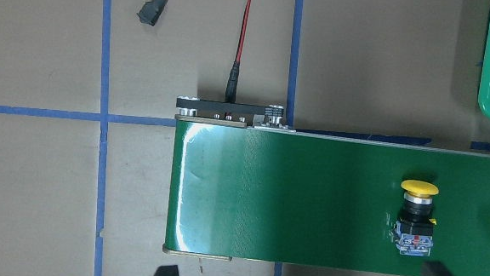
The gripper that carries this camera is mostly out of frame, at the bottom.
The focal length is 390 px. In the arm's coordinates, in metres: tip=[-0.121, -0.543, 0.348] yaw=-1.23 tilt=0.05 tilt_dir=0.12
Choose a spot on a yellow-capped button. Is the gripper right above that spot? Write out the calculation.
Yellow-capped button: at (419, 188)
Going straight down, the gripper lands at: (276, 166)
Gap right in the picture ≈ 0.155 m
Gap up in the picture ≈ -0.025 m
Picture right, in the arm's axes = (cos(yaw), sin(yaw)) = (cos(-1.23), sin(-1.23)) = (0.334, -0.942)
Picture up, in the arm's axes = (-sin(yaw), cos(yaw)) = (0.942, 0.334)
Move = gap right × picture right + gap up × picture up = 0.155 × (0.334, -0.942) + (-0.025) × (0.942, 0.334) = (0.028, -0.154) m
New position = tip + move = (-0.121, -0.543) + (0.028, -0.154) = (-0.093, -0.697) m
Distance to move = √(0.028² + (-0.154)²) = 0.157 m
Lined up (within 0.02 m)? 0.157 ≥ 0.02, so no
